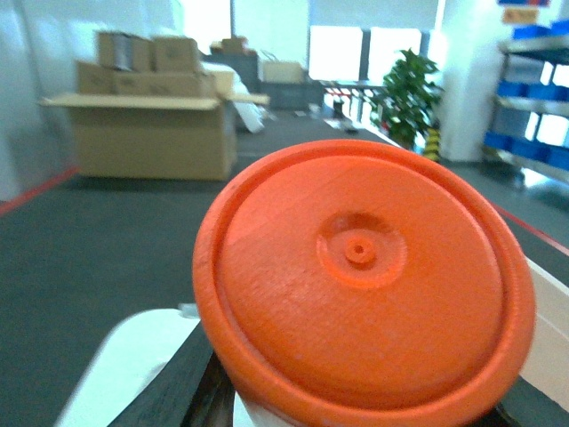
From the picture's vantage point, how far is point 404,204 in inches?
2.55

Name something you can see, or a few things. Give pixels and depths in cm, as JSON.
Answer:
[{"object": "orange disc", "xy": [364, 285], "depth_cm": 6.2}]

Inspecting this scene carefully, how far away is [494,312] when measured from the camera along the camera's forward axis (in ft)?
0.200

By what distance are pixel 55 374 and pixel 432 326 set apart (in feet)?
1.694

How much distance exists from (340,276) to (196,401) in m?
0.034

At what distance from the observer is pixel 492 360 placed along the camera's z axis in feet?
0.195

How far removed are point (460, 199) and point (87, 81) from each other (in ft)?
4.128

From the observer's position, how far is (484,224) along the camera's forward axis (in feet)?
0.213

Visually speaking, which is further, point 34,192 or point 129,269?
point 34,192

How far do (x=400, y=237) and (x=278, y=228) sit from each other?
22mm

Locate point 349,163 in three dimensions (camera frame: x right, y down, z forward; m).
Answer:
(0.011, -0.011, 0.067)

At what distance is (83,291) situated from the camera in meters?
0.591

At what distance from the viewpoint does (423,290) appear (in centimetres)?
6.2

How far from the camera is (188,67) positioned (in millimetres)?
1049

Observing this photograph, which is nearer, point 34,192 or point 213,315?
point 213,315

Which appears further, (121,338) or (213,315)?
(121,338)

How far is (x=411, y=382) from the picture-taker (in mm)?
59

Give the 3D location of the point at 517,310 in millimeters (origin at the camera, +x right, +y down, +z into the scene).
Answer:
(39, 15, 61)
